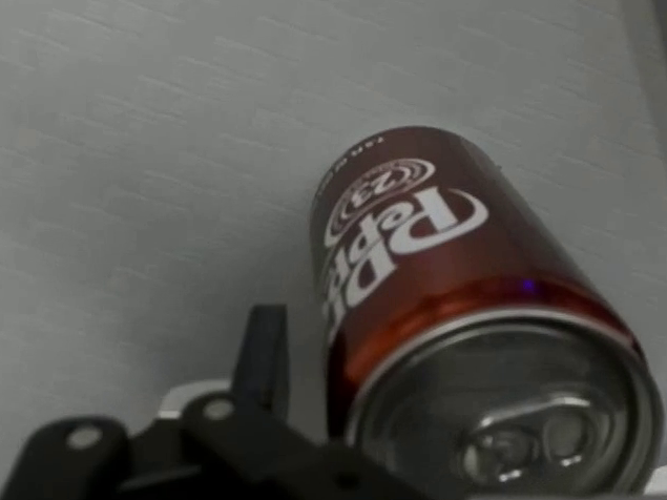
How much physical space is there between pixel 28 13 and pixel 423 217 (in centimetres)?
11.5

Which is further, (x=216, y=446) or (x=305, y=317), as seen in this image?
(x=305, y=317)

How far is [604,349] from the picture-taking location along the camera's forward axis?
0.126 m

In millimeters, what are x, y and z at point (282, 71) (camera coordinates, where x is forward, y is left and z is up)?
(202, 14, 47)

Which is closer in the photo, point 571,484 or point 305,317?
point 571,484

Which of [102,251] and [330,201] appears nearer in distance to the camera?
[330,201]

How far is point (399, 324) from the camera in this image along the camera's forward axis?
0.129 meters

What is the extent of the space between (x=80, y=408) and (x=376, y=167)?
0.413 feet

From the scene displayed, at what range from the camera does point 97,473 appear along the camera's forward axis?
0.100 metres

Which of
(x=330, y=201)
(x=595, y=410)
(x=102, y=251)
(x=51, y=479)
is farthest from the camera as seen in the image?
(x=102, y=251)

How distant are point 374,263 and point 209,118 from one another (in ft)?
0.261

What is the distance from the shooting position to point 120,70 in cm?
20.0

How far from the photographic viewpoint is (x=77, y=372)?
23.6 cm

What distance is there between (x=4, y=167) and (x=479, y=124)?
0.130 metres

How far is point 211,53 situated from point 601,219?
0.120 metres

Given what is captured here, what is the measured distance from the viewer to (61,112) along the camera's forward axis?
0.203 metres

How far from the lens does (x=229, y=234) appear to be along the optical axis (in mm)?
220

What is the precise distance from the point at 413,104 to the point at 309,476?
135mm

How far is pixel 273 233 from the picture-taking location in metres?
0.220

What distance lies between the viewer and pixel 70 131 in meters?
0.206

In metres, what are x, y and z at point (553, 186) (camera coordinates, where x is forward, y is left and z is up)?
(0.219, -0.063, 0.018)

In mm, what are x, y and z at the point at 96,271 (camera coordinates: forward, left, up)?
(223, 69, -6)

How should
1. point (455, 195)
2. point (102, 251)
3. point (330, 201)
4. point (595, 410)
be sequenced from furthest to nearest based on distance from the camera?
point (102, 251) > point (330, 201) > point (455, 195) > point (595, 410)
